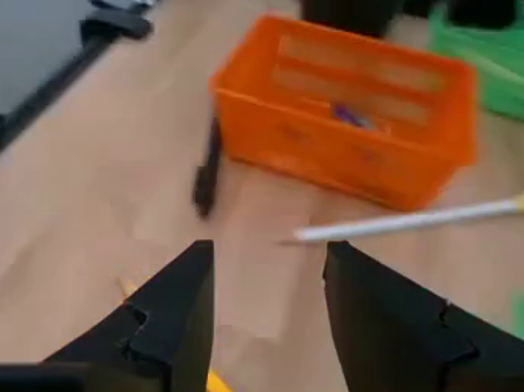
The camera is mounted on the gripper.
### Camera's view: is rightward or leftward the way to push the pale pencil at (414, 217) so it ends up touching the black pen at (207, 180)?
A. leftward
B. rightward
A. leftward

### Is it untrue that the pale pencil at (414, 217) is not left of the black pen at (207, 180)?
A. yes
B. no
B. no

